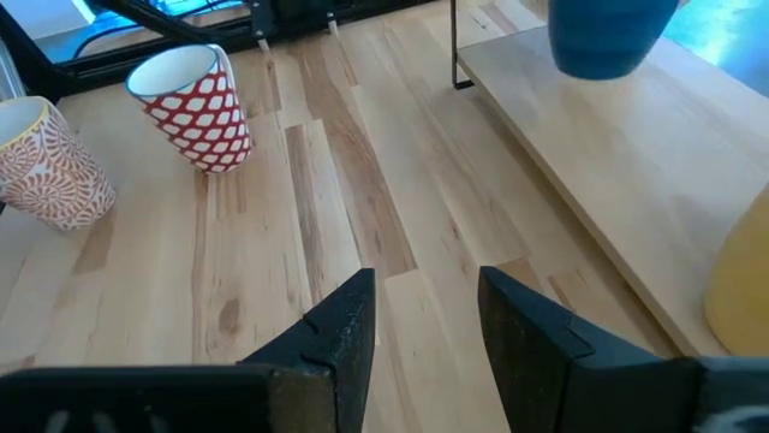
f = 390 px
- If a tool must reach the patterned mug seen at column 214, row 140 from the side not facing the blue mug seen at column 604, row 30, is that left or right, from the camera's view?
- Left
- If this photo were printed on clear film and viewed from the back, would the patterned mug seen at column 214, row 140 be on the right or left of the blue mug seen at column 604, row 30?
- Right
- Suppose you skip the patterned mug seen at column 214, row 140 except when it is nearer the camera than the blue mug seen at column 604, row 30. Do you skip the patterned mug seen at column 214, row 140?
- Yes
